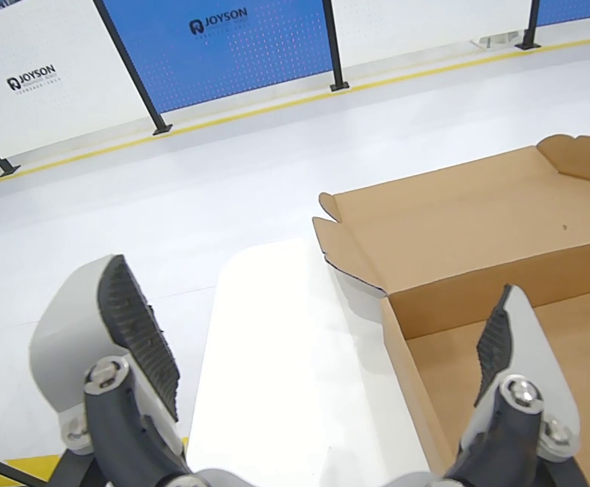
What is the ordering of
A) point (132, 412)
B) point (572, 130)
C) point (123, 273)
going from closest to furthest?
point (132, 412)
point (123, 273)
point (572, 130)

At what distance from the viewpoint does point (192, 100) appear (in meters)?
2.889

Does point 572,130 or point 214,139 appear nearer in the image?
point 572,130

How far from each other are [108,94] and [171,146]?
0.729 m

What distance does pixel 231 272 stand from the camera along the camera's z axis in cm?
45.0

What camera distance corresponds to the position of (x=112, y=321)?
9.3cm

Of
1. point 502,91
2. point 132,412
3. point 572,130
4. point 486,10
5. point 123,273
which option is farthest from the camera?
point 486,10

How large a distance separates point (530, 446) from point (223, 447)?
0.883ft

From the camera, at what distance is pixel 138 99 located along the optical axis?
284.1cm

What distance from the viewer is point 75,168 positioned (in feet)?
8.617

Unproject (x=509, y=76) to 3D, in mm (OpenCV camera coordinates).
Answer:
(1407, -1104, 2309)

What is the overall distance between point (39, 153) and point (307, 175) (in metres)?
2.399

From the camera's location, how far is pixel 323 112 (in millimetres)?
2474

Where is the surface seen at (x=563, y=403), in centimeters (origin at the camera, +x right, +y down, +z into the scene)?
(6.5, 3.8, 7.9)

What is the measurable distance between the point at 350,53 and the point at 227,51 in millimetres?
890

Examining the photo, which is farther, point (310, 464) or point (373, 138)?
point (373, 138)

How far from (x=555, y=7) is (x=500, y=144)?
5.387 ft

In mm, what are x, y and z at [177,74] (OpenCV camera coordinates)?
(-874, -1259, 2768)

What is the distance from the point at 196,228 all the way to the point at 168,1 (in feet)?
5.664

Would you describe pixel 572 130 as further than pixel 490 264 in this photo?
Yes

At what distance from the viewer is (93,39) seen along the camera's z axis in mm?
2562

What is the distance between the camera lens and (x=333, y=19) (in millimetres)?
2548

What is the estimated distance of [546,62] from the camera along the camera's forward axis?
2.334 metres
